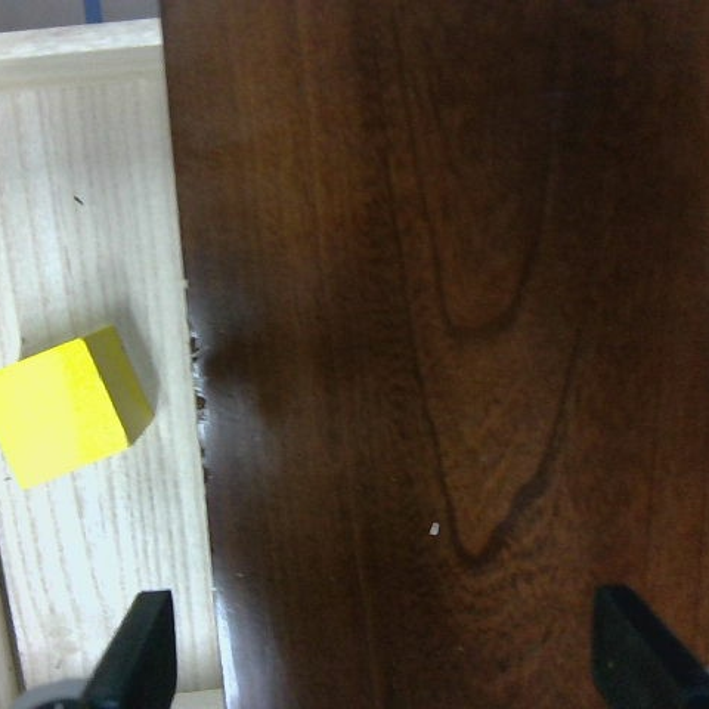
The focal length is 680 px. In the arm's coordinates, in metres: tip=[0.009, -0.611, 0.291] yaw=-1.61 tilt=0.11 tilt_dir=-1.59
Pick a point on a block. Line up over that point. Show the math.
Block: at (67, 406)
Spot straight below the gripper: (334, 485)
Offset right in the picture ≈ -0.104 m
Offset up in the picture ≈ 0.026 m
Picture right, in the arm's axes = (cos(yaw), sin(yaw)) = (cos(-1.61), sin(-1.61)) = (-0.039, -0.999)
Picture up, in the arm's axes = (-sin(yaw), cos(yaw)) = (0.999, -0.039)
Move = offset right · picture right + offset up · picture up = -0.104 · (-0.039, -0.999) + 0.026 · (0.999, -0.039) = (0.030, 0.103) m
Target = tip + move = (0.009, -0.611) + (0.030, 0.103) = (0.039, -0.508) m
Length of the move = √(0.030² + 0.103²) = 0.107 m
Already lined up (within 0.02 m)? 0.107 ≥ 0.02, so no
